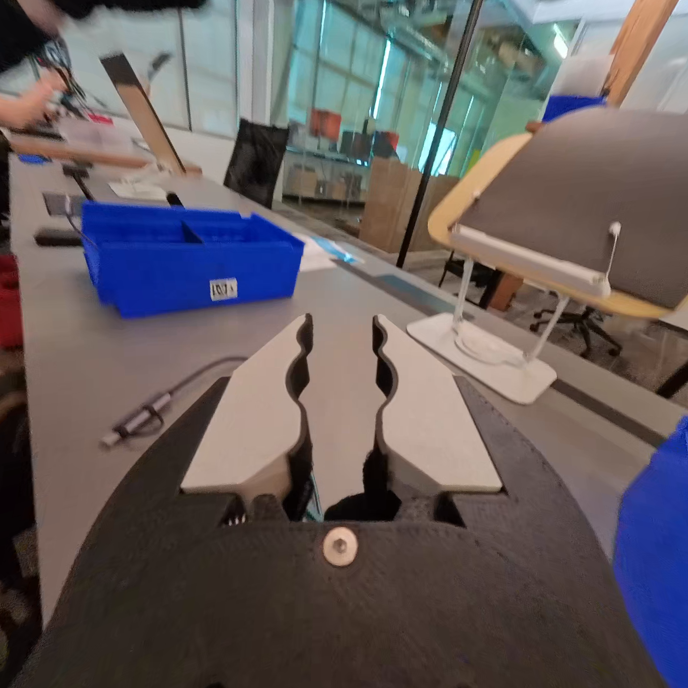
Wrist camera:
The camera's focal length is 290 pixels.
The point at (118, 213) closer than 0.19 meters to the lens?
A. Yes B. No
B.
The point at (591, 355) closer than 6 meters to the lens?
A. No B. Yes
B.
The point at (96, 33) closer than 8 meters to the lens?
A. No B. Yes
B.
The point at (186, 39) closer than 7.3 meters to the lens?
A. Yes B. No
A.
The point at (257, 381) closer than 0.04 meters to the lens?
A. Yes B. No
B.
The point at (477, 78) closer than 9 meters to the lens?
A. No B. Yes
B.
